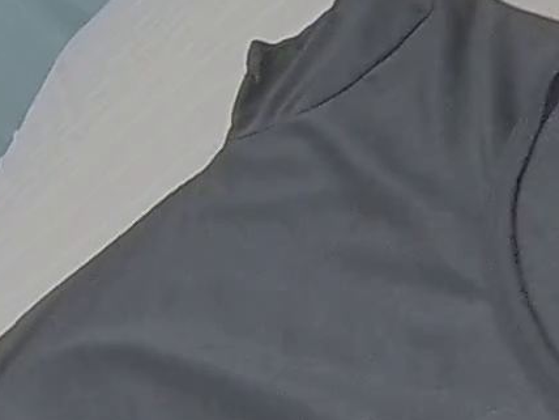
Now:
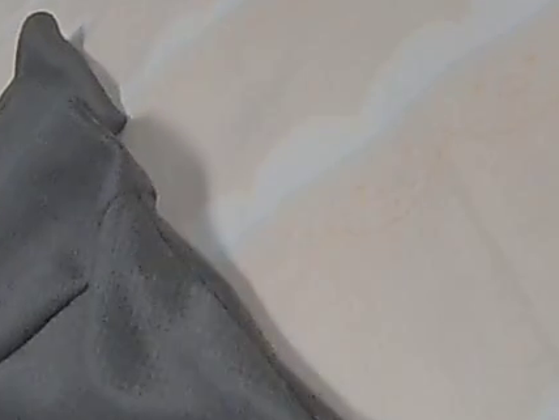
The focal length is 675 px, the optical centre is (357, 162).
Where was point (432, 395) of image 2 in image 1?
out of view
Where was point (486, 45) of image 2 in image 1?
out of view
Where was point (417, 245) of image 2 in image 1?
out of view
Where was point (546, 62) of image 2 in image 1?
out of view
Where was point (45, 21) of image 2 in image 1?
out of view
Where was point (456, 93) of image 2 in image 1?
out of view
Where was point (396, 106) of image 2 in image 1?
out of view
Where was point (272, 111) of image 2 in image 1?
out of view
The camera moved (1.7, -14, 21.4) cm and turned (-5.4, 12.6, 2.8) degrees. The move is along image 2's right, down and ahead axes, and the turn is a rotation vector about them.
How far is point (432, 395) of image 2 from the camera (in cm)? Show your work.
Same point in image 1: out of view, so can't triangulate
Estimated depth ≈ 9.7 cm
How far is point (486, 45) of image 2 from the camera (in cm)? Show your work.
Same point in image 1: out of view, so can't triangulate
Estimated depth ≈ 12.9 cm
